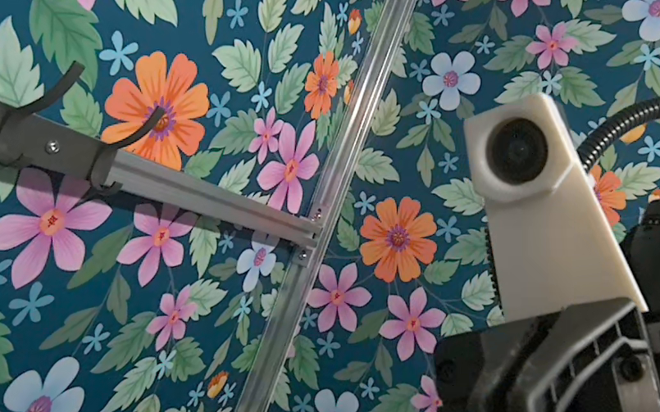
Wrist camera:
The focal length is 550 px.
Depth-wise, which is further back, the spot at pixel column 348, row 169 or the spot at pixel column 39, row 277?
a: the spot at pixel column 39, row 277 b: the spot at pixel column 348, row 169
b

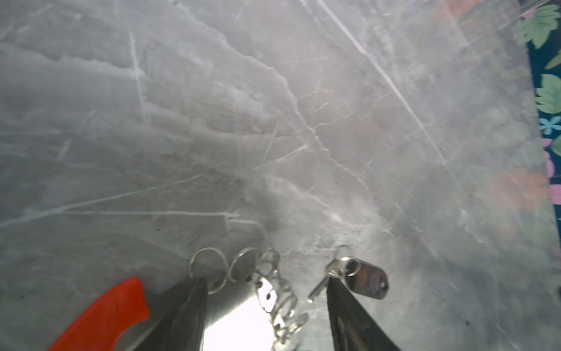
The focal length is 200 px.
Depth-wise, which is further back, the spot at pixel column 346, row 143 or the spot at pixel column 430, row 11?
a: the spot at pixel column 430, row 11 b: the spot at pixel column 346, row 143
a

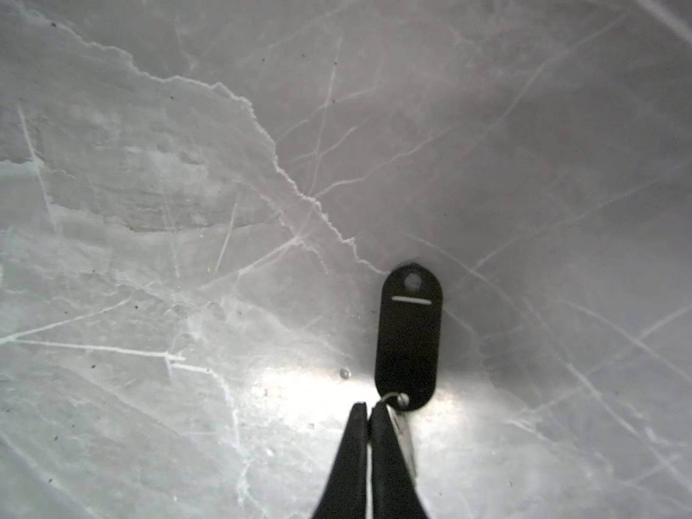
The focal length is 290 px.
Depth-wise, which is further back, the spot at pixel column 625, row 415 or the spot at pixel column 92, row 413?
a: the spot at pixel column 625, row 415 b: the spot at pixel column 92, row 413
b

